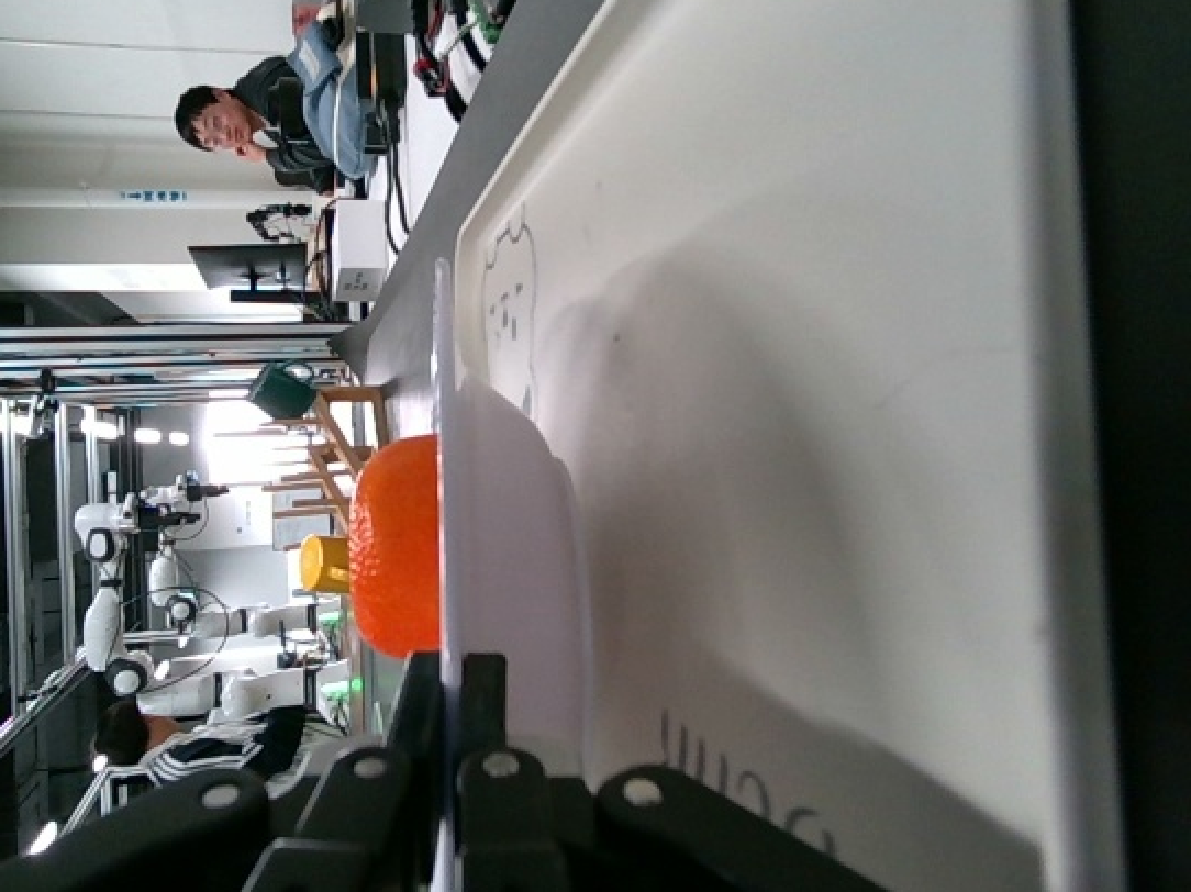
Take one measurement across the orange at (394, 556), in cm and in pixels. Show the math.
Physical size ~ 5.7 cm
Opposite edges: (392, 443), (396, 658)
Apparent size = sqrt((396 - 392)**2 + (658 - 443)**2) = 215 px
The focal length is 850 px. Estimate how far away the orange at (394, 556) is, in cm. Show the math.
Depth = focal length * physical size / apparent size = 850 * 5.7 / 215 = 22.5 cm
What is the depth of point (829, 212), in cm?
14.2
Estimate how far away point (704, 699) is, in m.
0.192
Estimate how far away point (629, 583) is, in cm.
23.5
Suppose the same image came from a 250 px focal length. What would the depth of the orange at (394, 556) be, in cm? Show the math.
Depth = focal length * physical size / apparent size = 250 * 5.7 / 215 = 6.6 cm
